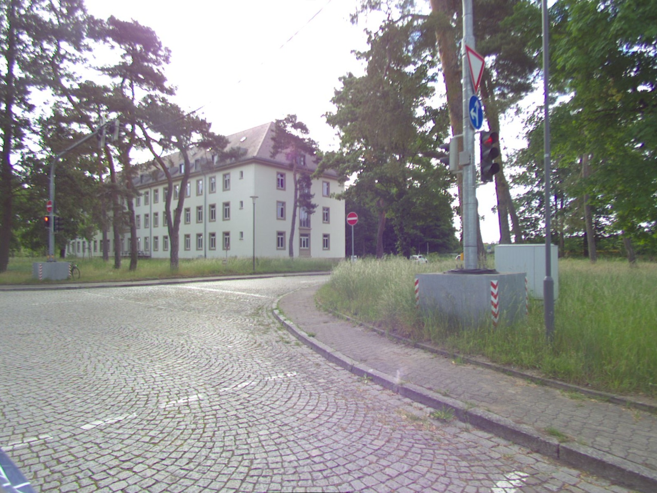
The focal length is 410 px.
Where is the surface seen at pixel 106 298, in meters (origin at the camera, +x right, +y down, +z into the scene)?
(-7.83, 1.79, 14.13)

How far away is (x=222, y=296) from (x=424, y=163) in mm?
14724

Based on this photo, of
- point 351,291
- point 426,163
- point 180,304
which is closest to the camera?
point 351,291

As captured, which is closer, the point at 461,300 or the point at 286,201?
the point at 461,300

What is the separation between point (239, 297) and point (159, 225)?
4976 centimetres

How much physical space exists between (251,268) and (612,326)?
25.8 meters

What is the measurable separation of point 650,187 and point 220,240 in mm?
42893

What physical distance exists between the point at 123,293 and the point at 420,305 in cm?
1370

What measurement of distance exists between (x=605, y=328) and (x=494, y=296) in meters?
1.40

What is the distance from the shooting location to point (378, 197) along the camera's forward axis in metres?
23.1

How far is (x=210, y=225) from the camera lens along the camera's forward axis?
5139cm

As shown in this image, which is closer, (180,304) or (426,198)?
(180,304)

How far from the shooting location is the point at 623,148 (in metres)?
18.2

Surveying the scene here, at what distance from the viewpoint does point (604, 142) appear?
17081 mm

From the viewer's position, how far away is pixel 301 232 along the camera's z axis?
51693mm

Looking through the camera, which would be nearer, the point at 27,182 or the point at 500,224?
the point at 500,224

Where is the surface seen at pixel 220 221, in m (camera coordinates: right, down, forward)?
(-13.32, -2.95, 49.95)

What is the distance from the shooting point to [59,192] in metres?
23.4

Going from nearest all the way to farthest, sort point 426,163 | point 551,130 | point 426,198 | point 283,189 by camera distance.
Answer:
point 551,130
point 426,198
point 426,163
point 283,189

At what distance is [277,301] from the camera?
44.2 ft

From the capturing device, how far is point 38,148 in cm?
2755

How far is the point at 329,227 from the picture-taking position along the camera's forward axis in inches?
2207

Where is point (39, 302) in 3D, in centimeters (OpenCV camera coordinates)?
(-944, 177, 1302)
